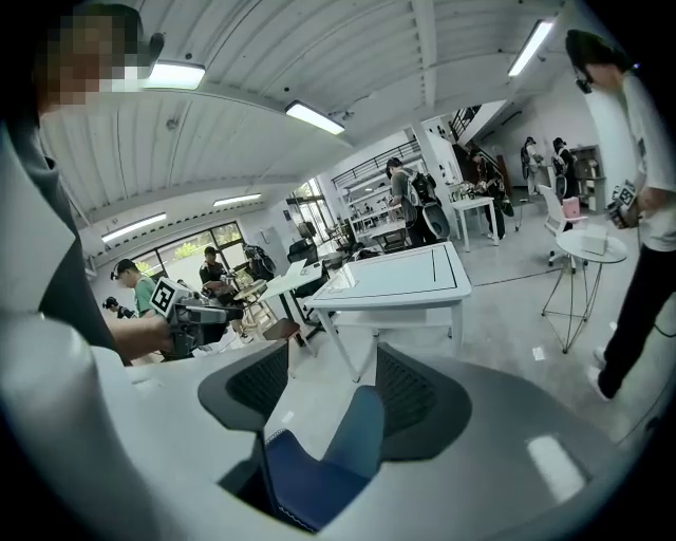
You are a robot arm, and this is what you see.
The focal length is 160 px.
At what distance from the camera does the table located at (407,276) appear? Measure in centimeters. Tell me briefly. In this image, the depth of the table located at (407,276) is roughly 72.6 centimeters.
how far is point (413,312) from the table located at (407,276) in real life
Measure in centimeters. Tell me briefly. The table located at (407,276) and point (413,312) are 20.3 centimeters apart.
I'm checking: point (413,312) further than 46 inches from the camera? No.
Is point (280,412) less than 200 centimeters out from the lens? Yes.
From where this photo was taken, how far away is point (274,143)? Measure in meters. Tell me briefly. Relative to the camera, point (274,143) sits at a depth of 2.213 meters.
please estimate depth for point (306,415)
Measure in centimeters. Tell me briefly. In camera coordinates, point (306,415) has a depth of 92.4 centimeters.
